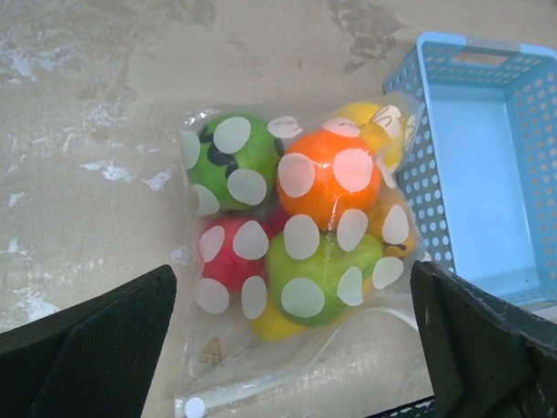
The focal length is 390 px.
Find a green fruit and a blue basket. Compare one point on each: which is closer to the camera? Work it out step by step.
Green fruit: at (315, 283), depth: about 25.8 cm
Blue basket: at (491, 177), depth: about 50.0 cm
Comparison: 25.8 < 50.0
Answer: green fruit
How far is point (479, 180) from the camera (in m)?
0.490
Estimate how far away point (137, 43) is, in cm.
36.2
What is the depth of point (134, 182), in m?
0.341
